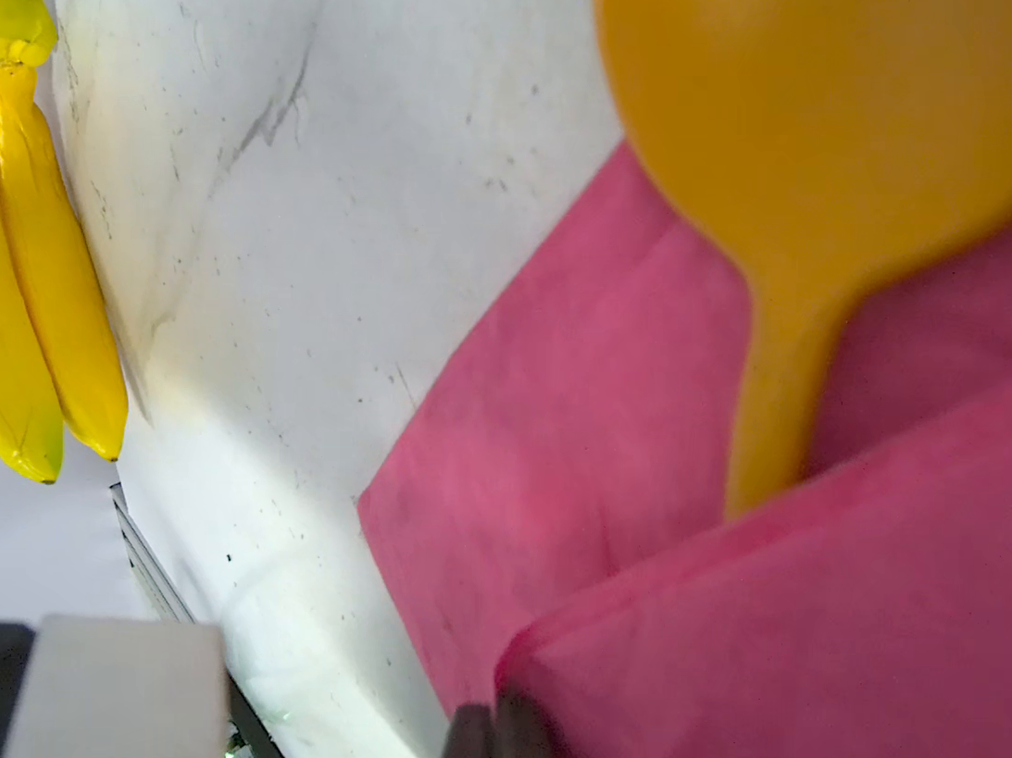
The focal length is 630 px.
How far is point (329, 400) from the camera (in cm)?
16.2
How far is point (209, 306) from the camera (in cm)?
21.4
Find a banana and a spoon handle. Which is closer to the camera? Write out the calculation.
Banana: at (3, 373), depth ~ 31.1 cm
Spoon handle: at (793, 341), depth ~ 6.2 cm
Comparison: 6.2 < 31.1
Closer to the camera: spoon handle
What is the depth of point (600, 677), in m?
0.083
